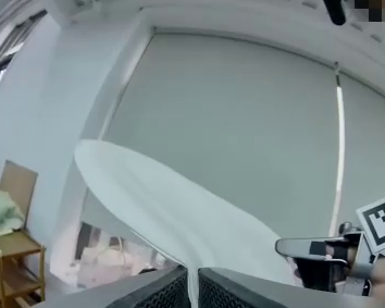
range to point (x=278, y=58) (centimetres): 120
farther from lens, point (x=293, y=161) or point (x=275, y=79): point (x=275, y=79)
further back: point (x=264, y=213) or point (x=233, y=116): point (x=233, y=116)
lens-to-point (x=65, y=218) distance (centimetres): 84
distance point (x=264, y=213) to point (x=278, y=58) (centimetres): 121
